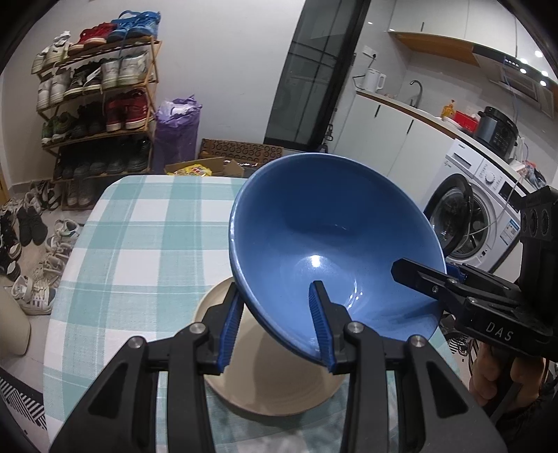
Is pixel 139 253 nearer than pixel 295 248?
No

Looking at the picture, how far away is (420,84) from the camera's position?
4.360 feet

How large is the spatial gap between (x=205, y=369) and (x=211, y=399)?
190mm

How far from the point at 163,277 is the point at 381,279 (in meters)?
0.29

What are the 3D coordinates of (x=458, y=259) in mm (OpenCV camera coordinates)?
(972, 150, 837)

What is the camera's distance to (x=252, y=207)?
0.475 ft

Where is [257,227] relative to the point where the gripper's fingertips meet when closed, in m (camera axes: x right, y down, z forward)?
(-0.014, -0.037, 0.022)

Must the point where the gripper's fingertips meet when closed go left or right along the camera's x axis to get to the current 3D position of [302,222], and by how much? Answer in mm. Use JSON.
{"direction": "right", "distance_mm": 24}

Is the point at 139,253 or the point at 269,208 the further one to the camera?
the point at 139,253

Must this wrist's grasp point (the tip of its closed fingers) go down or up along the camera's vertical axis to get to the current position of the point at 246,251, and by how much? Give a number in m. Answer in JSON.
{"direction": "up", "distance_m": 0.023}

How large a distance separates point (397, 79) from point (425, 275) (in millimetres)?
2477

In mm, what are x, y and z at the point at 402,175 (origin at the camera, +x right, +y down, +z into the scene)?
(891, -402, 1302)

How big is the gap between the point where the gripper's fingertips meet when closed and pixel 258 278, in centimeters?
1.4

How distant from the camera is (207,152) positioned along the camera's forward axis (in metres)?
1.09

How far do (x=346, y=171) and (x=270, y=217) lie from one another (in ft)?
0.28

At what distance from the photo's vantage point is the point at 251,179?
14.1cm

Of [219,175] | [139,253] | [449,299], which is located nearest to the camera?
[449,299]

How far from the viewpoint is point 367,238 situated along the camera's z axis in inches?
7.94

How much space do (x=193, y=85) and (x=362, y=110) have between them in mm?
1475

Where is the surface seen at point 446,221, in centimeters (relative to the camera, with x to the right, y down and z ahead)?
(91.7, -5.4, 89.2)

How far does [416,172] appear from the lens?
46.31 inches

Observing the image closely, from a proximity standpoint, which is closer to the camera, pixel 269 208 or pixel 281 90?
pixel 269 208

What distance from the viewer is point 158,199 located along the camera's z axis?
41.7 centimetres

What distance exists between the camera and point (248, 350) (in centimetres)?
22.8

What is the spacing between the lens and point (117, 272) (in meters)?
0.26

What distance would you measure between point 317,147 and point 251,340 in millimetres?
2040

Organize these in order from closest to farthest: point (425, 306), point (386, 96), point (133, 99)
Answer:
point (425, 306)
point (133, 99)
point (386, 96)
